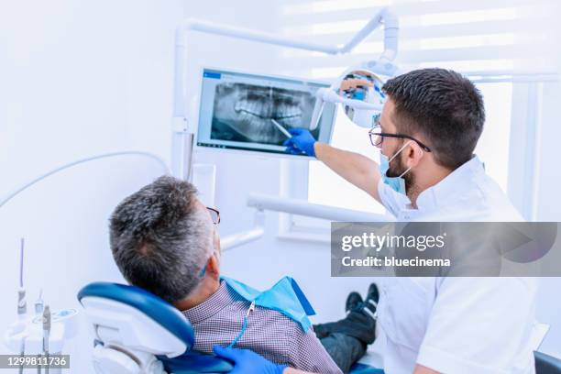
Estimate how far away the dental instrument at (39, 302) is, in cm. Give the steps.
Opposite edges: (40, 289), (40, 314)
Physical span ≈ 6.5 cm
Span in the image = 314 - 289 = 25 px
Focal length ≈ 440 px
Depth = focal length · physical span / span in the image = 440 · 6.5 / 25 = 114.4 cm
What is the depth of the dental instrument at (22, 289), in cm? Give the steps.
Opposite edges: (22, 237), (21, 316)
Physical span ≈ 20.5 cm
Span in the image = √((22 - 21)² + (316 - 237)²) = 79 px
Depth = focal length · physical span / span in the image = 440 · 20.5 / 79 = 114.2 cm
